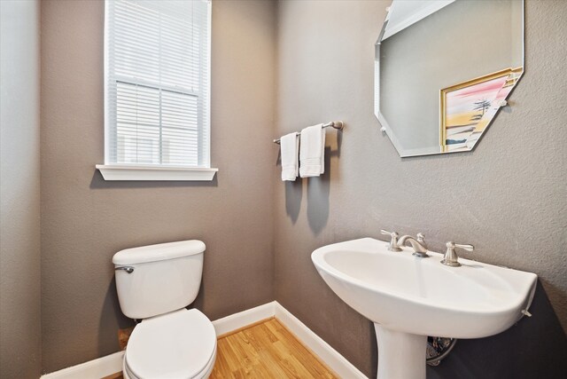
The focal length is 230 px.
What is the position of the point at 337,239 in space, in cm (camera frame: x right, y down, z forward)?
(31, 29, 133)

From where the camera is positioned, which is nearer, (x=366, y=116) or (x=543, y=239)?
(x=543, y=239)

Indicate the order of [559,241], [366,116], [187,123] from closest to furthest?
1. [559,241]
2. [366,116]
3. [187,123]

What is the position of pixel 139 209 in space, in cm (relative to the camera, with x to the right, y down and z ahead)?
(-88, 12, 140)

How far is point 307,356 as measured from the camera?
1460mm

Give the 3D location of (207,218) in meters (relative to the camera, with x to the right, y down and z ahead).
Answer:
(-0.53, 0.20, 1.61)

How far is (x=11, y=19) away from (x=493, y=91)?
1.78 m

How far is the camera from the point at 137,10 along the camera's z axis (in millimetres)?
1390

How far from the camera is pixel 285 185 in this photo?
5.73 feet

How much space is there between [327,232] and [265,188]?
0.67 meters

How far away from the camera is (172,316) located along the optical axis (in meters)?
1.25

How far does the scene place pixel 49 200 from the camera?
1.19 meters

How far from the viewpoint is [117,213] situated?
4.40 feet

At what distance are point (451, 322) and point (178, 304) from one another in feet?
4.39

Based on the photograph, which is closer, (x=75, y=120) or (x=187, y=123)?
(x=75, y=120)

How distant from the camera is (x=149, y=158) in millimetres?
1436

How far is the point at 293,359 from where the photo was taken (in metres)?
1.43

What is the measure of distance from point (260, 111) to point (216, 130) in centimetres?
39

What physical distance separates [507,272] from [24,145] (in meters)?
1.88

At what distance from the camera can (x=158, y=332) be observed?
111 cm

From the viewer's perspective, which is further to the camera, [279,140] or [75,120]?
[279,140]

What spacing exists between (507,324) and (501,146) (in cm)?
53

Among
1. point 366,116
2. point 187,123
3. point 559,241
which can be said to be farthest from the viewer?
point 187,123
